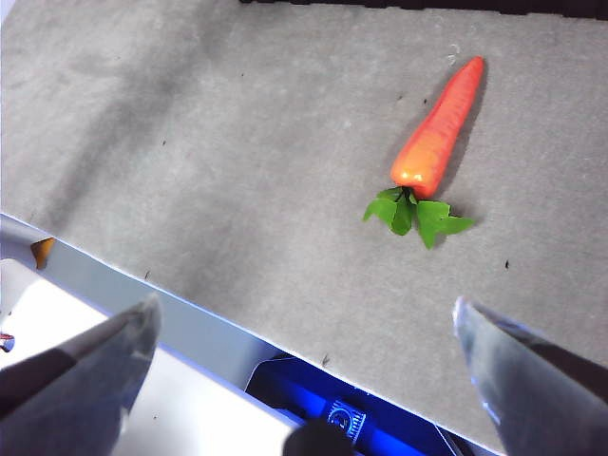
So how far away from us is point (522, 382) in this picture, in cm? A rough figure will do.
about 10 centimetres
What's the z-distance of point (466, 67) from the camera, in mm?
about 374 millimetres
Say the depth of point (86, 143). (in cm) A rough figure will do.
about 56 centimetres
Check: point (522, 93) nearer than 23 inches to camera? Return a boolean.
true
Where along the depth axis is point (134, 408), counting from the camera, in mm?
about 415 millimetres
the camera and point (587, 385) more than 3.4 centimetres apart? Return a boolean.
true
